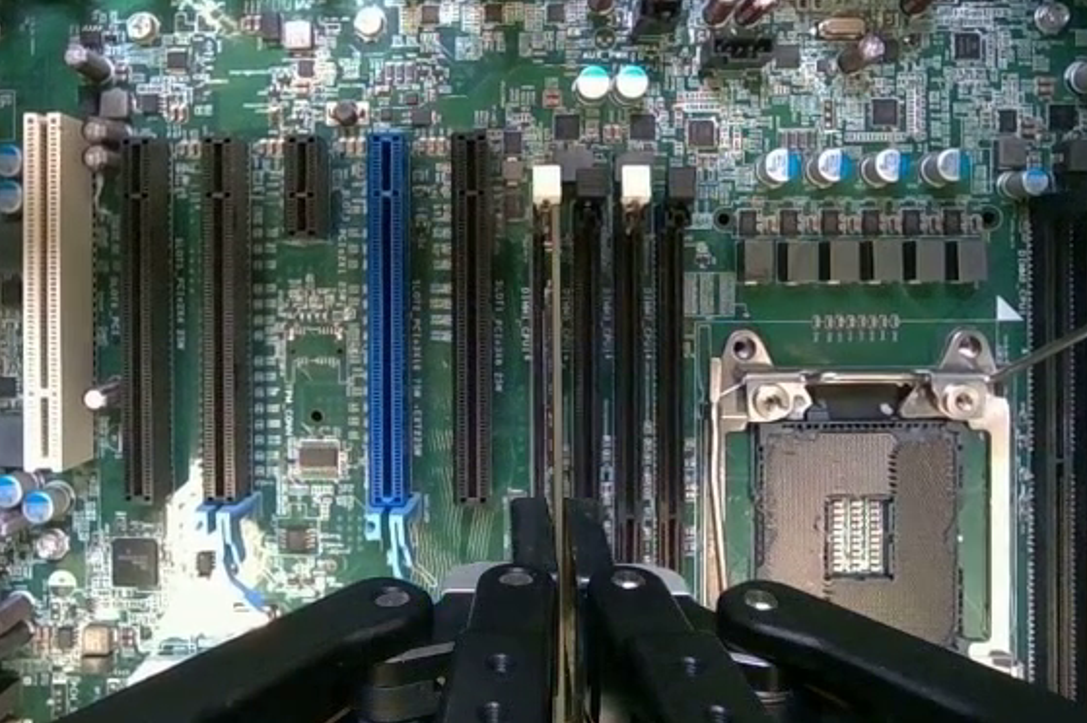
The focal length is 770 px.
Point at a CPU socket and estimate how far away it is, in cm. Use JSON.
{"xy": [858, 531], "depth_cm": 18.9}
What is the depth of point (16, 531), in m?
0.19
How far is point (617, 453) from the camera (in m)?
0.19
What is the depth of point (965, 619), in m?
0.19
